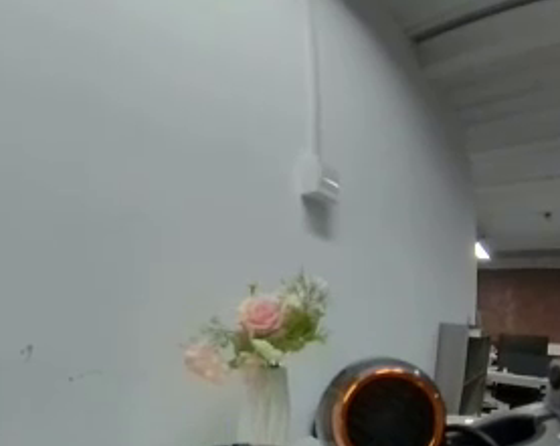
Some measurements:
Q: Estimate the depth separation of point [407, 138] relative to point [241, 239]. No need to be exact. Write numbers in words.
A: Twenty-seven inches.
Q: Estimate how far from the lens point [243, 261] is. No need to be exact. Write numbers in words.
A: Twenty-one inches.
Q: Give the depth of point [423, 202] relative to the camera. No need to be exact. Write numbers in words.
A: Forty-nine inches.
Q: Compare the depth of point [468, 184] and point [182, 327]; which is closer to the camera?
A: Point [182, 327].
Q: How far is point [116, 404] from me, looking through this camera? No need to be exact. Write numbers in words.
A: Twelve inches.
